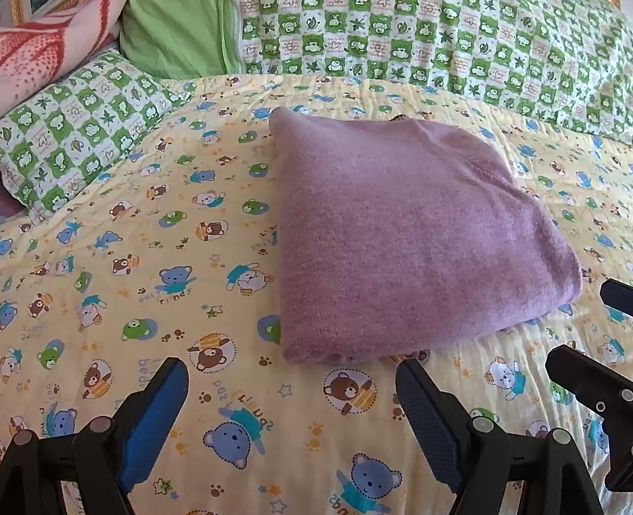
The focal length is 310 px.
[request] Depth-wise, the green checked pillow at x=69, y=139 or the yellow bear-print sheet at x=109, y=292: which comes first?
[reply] The yellow bear-print sheet
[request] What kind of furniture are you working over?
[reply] A bed
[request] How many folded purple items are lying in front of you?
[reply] There is one folded purple item.
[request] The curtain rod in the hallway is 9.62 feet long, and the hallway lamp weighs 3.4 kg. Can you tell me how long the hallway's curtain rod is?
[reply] The curtain rod in the hallway is 9.62 feet long.
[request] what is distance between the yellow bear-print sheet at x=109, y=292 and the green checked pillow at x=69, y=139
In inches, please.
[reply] About 12 inches
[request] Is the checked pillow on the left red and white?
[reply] No, it's green and white.
